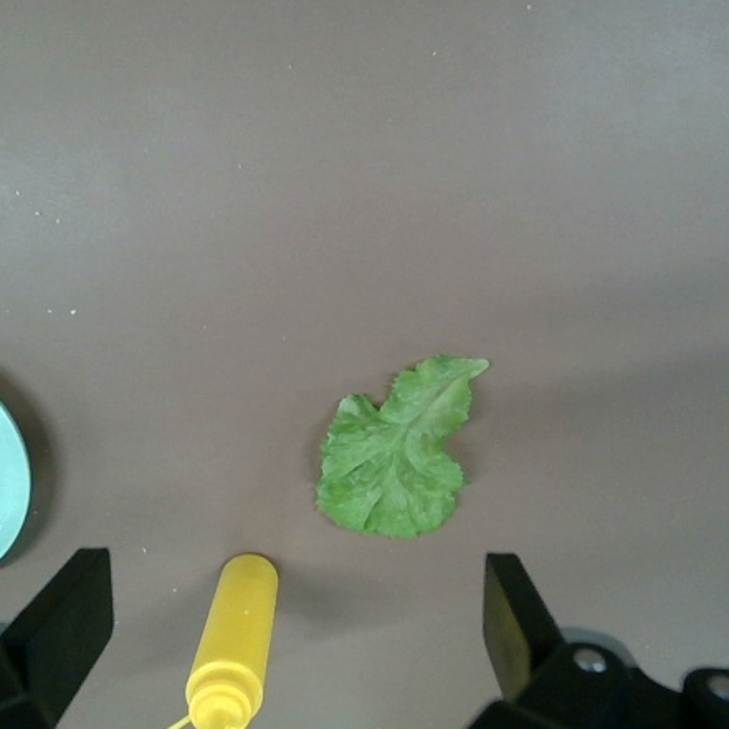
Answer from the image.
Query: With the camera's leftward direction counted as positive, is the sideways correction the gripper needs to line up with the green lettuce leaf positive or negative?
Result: Negative
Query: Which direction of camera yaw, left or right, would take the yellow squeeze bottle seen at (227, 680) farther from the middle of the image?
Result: Right
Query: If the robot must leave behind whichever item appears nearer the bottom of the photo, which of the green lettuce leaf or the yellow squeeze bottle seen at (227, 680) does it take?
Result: The green lettuce leaf
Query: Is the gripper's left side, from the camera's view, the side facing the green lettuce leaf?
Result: No
